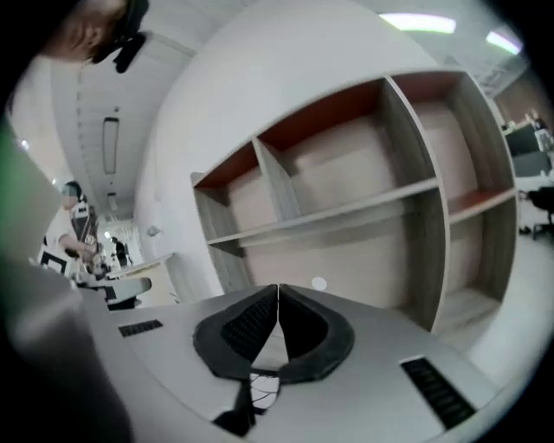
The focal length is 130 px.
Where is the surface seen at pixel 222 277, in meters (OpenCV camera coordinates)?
(-0.215, 0.213, 0.446)

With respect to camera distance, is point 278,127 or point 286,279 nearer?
point 278,127

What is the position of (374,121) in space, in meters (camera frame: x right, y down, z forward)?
(0.262, -0.273, 0.260)

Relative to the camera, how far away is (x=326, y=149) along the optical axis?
0.335 m

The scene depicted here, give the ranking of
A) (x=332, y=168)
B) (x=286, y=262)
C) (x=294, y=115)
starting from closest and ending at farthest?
(x=294, y=115) → (x=332, y=168) → (x=286, y=262)

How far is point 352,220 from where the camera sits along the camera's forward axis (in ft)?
1.055

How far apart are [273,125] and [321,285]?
485 mm

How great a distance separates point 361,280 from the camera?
0.331 meters

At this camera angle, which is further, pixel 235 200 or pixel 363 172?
pixel 235 200

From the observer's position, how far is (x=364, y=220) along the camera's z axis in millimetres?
309

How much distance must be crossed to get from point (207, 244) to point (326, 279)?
42.9 centimetres

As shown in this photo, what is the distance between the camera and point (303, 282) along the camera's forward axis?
0.423m

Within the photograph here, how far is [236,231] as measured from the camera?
0.541 meters

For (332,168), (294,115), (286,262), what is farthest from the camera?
(286,262)

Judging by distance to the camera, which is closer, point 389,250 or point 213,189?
point 389,250

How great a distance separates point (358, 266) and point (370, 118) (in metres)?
0.426

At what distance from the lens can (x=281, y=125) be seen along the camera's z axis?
28.7 centimetres

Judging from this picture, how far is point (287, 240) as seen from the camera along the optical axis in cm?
43.1

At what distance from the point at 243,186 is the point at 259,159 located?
0.731 feet

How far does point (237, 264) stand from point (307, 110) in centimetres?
57.5

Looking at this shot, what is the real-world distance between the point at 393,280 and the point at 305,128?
496 mm

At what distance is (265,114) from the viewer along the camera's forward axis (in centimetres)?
44.1

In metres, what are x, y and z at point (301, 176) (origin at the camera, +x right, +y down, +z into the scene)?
(0.068, -0.132, 0.379)
